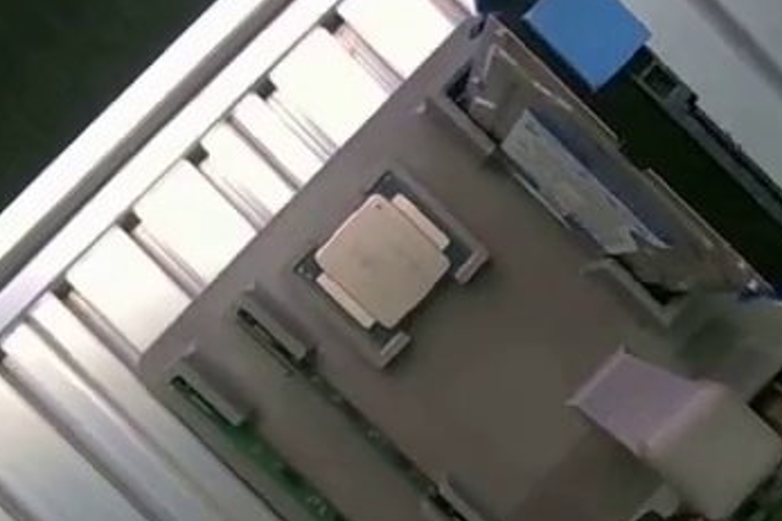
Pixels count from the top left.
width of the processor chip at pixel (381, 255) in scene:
4.3 cm
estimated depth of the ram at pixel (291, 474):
35.7 cm
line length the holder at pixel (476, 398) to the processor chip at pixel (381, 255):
7.2 cm
